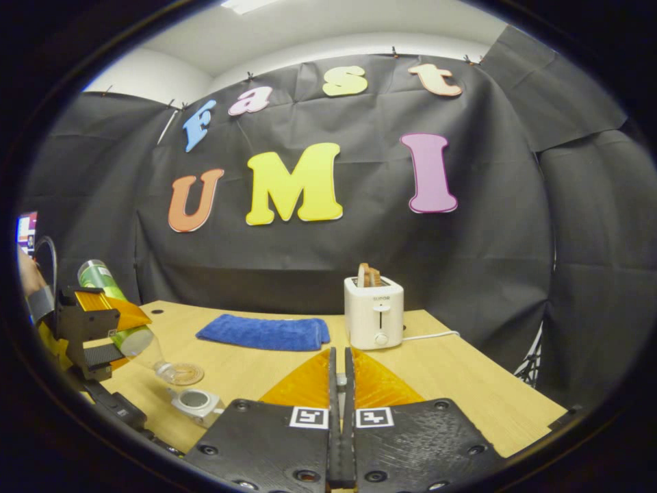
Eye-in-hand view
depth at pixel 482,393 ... 22.7 centimetres.
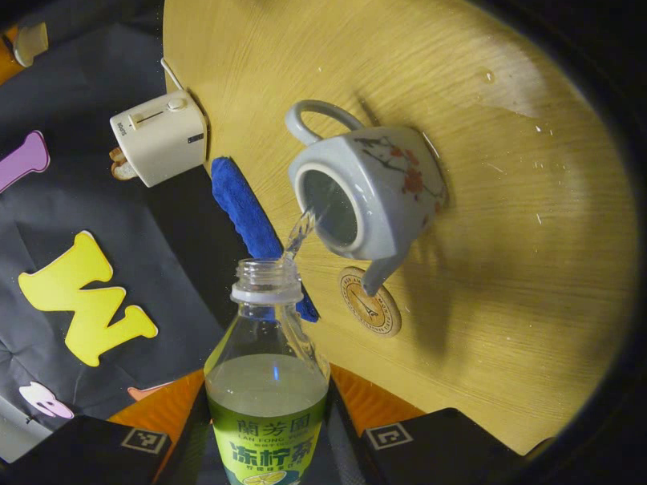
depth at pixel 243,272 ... 9.9 centimetres.
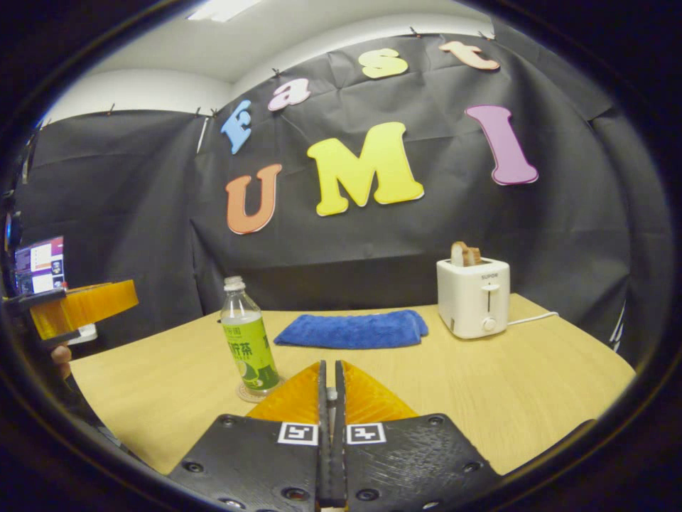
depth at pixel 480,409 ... 20.1 centimetres.
